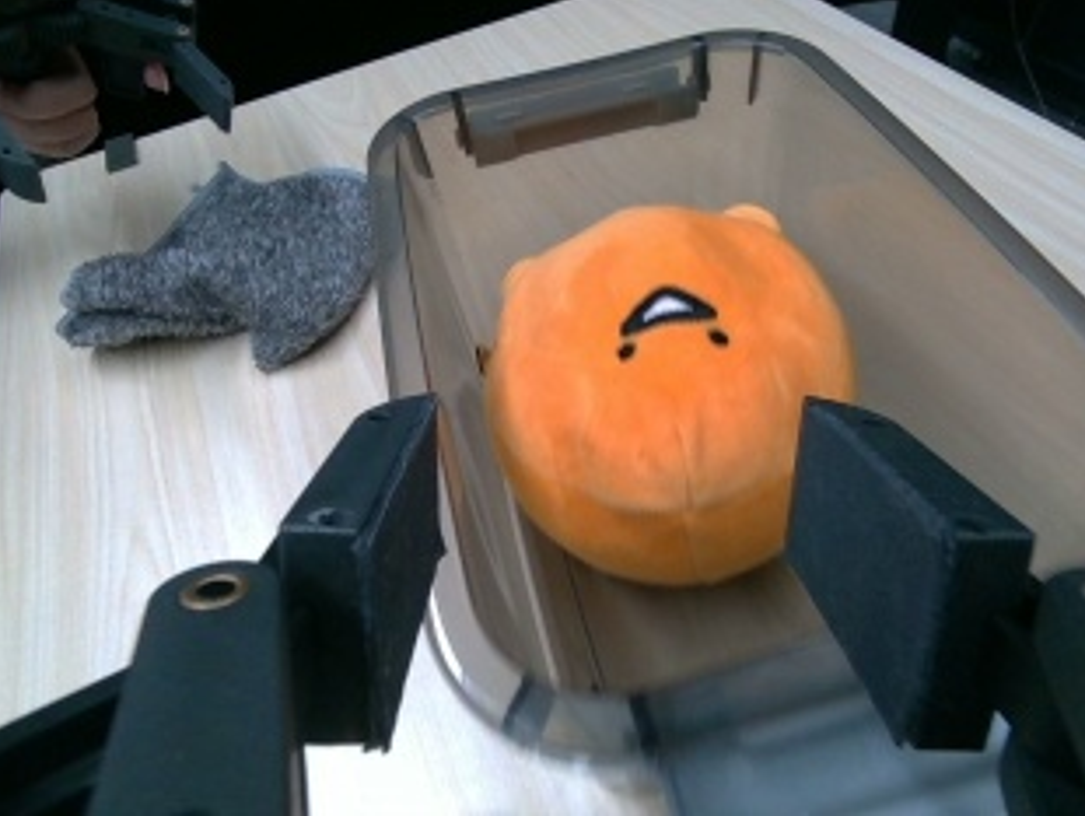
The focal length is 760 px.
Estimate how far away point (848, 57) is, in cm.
51.4
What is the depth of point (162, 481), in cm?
34.5
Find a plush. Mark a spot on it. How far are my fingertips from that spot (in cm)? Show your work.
Where the fingertips would meet: at (602, 440), depth ≈ 11.2 cm
Plush: at (670, 344), depth ≈ 21.2 cm
Forward = object depth - fingertip depth = 21.2 - 11.2 = 10.0 cm
Right of the fingertips ≈ 2.7 cm
Down from the fingertips ≈ -2.1 cm
Straight-line distance = √(forward² + right² + down²) = √(10.0² + 2.7² + (-2.1)²) = 10.6 cm
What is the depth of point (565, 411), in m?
0.221
